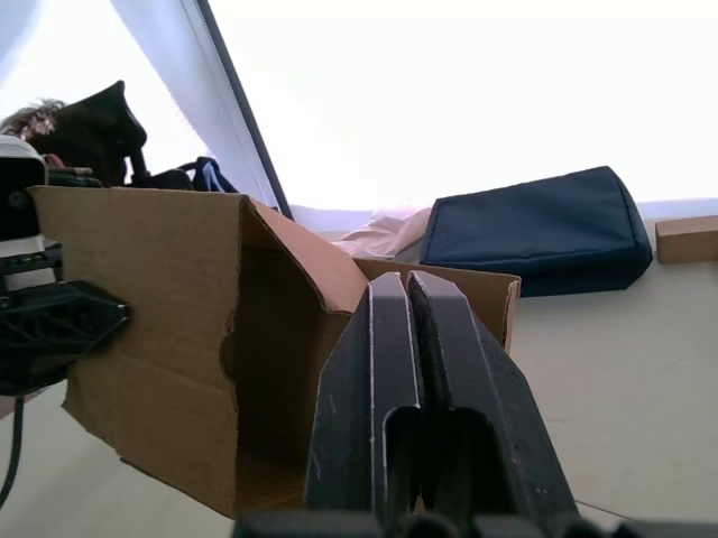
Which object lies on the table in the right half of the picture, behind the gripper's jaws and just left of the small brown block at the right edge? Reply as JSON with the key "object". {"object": "dark blue fabric pouch"}
The box near (169, 326) — depth (inches)? No need to be exact. Return JSON. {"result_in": 5}
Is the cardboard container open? Yes, the cardboard container is open.
Relative to the camera, is the surface at (81, 354) farther off than the surface at (184, 362)? Return JSON. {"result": true}
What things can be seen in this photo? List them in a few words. Gripper jaws, cardboard box, dark zip bag, another robot gripper, brown block, pale table
Is the surface at (138, 370) in excess of 10in from the lens? Return JSON. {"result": false}
